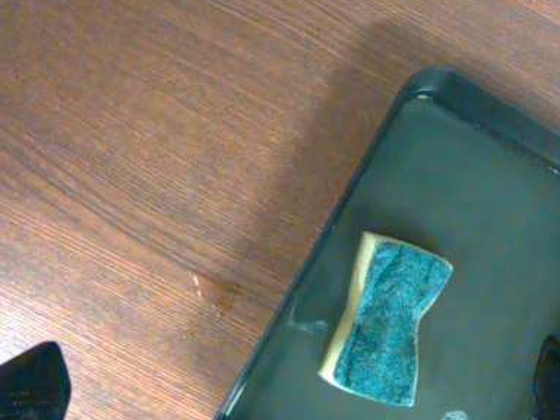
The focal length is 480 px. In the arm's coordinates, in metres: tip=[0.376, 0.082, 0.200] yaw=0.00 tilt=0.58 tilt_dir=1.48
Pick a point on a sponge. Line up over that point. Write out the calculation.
Sponge: at (399, 274)
Spot straight below the gripper: (284, 293)
Error right in the picture: about 0.067 m
Error up in the picture: about 0.012 m
Picture right, in the arm's axes = (cos(yaw), sin(yaw)) = (cos(0.00), sin(0.00)) = (1.000, 0.000)
Picture up, in the arm's axes = (-sin(yaw), cos(yaw)) = (0.000, 1.000)
Move = error right * picture right + error up * picture up = 0.067 * (1.000, 0.000) + 0.012 * (0.000, 1.000) = (0.067, 0.012) m
New position = tip + move = (0.376, 0.082) + (0.067, 0.012) = (0.443, 0.094) m
Length of the move = sqrt(0.067^2 + 0.012^2) = 0.068 m
Lined up to begin with (within 0.02 m)? 0.068 >= 0.02, so no
